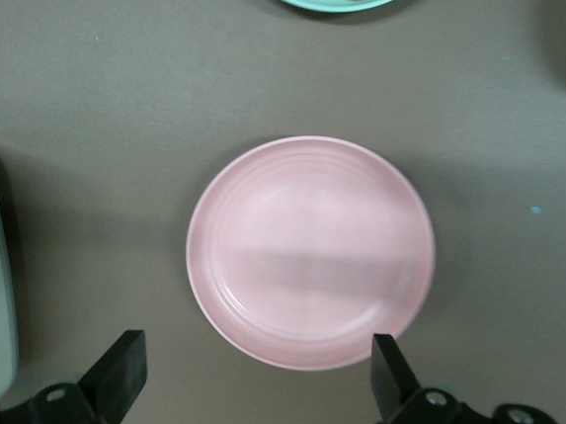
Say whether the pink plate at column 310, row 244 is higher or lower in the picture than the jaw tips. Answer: Higher
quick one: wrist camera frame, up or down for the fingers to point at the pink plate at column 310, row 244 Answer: Up
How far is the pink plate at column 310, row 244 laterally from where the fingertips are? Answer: Right: 3.3 centimeters
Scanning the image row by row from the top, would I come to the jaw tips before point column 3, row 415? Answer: Yes
